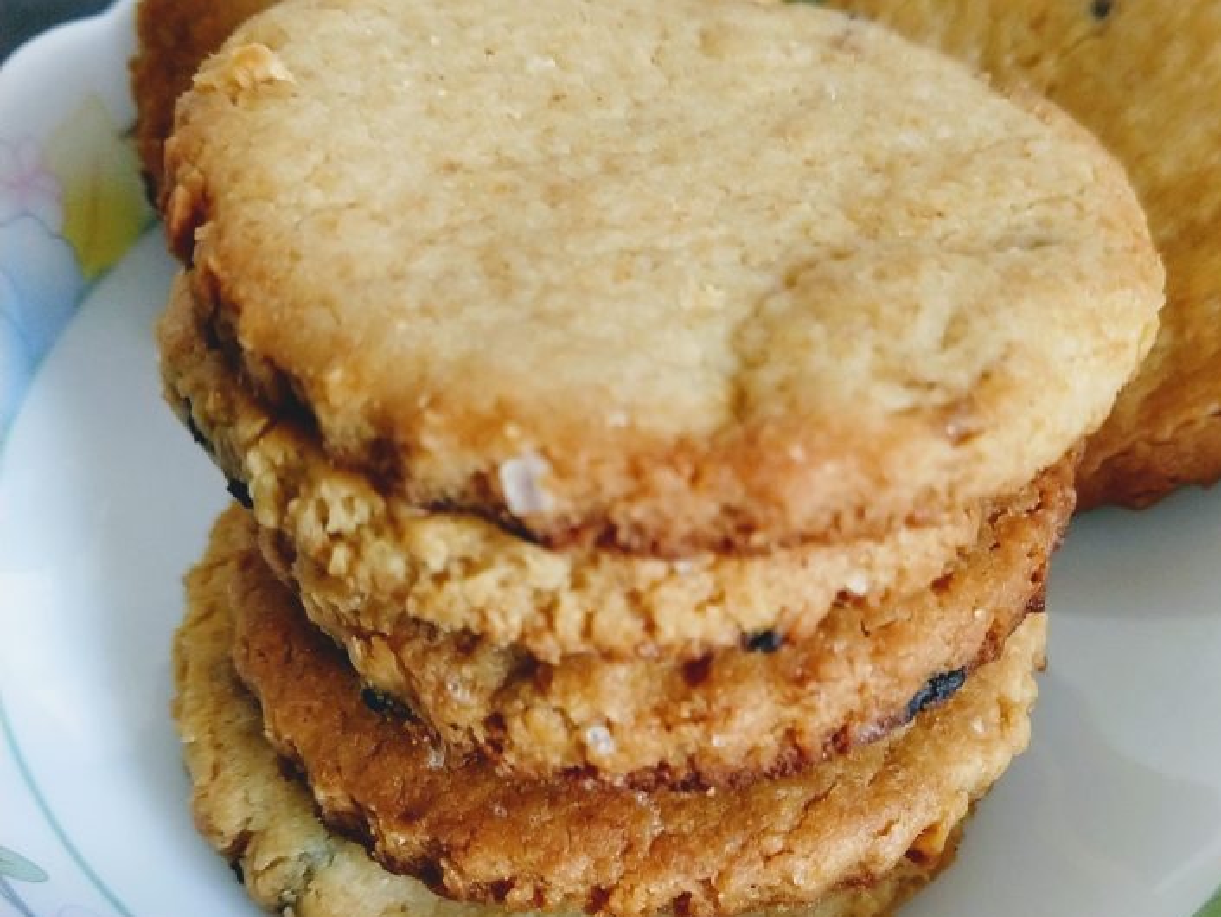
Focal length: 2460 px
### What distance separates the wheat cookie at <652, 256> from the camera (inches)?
5.8 inches

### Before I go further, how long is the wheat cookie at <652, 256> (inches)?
2.4 inches

